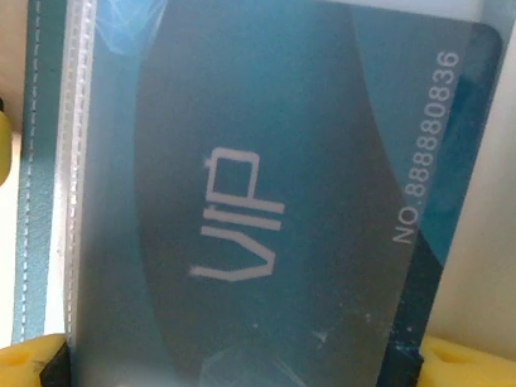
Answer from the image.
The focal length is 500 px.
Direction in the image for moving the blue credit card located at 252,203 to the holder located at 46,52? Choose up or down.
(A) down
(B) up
(B) up
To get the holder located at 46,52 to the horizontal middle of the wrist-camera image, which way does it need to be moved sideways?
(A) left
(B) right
(B) right
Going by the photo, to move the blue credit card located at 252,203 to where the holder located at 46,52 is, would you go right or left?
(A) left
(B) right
(A) left
